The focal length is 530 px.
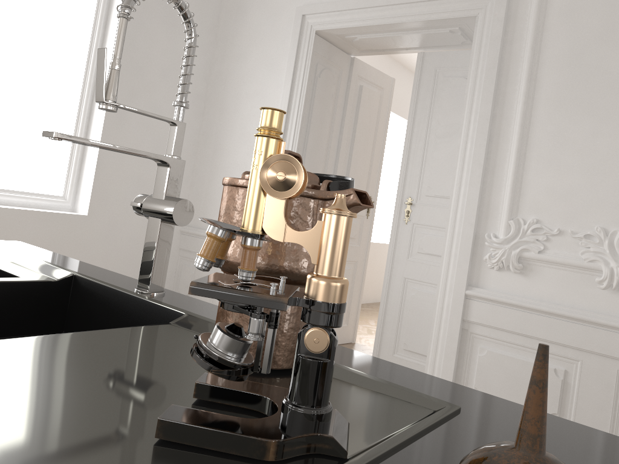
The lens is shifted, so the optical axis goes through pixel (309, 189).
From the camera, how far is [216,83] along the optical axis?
4.47m

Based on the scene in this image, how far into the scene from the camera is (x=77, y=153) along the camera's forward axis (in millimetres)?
3811

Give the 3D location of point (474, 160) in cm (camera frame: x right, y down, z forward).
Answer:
(95, -17, 307)

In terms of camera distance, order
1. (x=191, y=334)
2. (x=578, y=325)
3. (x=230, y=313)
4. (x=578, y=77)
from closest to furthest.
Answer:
(x=230, y=313), (x=191, y=334), (x=578, y=325), (x=578, y=77)

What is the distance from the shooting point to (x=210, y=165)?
4.38m

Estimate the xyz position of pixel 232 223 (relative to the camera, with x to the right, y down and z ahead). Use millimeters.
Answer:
(-97, 43, 671)

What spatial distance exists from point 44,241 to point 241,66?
77.5 inches

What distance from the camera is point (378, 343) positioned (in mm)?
3921

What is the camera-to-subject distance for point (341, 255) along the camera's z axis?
1.58 feet

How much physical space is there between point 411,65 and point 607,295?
5111 mm

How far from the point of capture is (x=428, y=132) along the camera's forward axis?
3.92 m

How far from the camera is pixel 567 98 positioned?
9.40ft

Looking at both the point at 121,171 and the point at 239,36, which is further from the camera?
the point at 239,36

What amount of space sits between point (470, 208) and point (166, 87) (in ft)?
8.21

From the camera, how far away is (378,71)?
4.67m

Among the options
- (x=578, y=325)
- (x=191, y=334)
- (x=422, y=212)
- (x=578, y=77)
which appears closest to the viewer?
(x=191, y=334)

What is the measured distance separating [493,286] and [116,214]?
2.65m

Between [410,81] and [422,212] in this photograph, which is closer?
[422,212]

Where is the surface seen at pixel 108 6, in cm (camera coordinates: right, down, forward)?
(-147, -134, 392)

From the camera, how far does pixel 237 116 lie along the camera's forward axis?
4277 mm

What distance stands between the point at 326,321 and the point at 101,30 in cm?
395

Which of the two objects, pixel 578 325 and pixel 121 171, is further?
pixel 121 171

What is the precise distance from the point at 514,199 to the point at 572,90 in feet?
2.13
